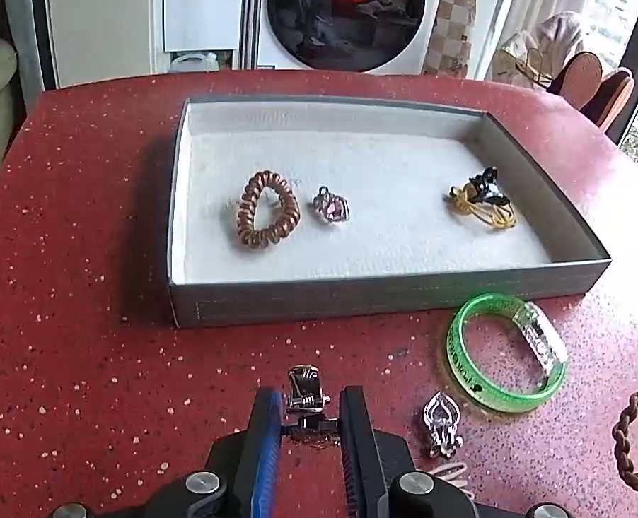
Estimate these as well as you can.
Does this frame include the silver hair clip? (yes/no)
yes

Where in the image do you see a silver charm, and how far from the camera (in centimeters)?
441,420, 19.8 cm

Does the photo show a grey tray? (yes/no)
yes

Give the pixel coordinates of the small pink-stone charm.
332,205

